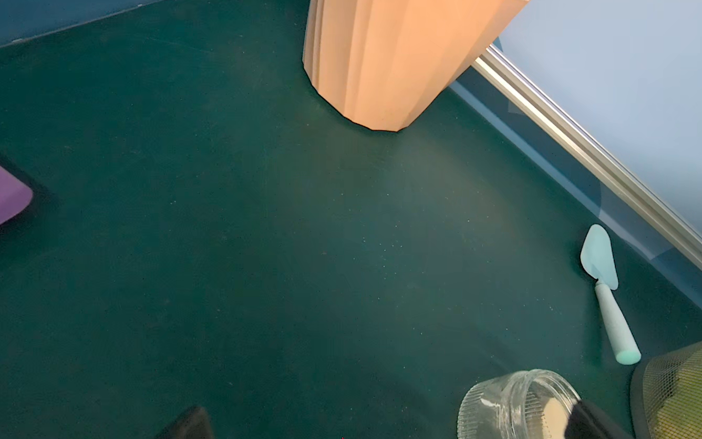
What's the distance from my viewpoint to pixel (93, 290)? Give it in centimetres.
22.1 cm or so.

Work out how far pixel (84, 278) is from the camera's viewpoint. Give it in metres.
Close to 0.222 m.

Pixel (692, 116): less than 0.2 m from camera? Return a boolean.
False

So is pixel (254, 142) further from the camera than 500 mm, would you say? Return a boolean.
False

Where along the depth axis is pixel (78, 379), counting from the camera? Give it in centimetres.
Maybe 20.0 cm.

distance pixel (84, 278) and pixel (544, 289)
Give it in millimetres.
About 407 mm apart.

